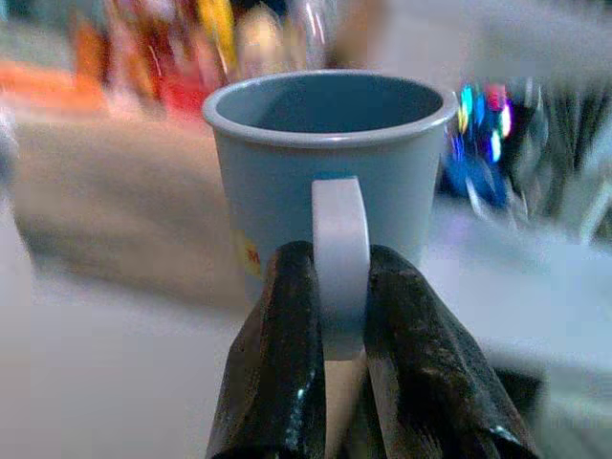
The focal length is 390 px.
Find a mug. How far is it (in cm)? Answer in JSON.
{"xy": [328, 152], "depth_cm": 9.8}
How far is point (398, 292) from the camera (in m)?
0.071
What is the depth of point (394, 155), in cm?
10.3
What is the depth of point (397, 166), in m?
0.106
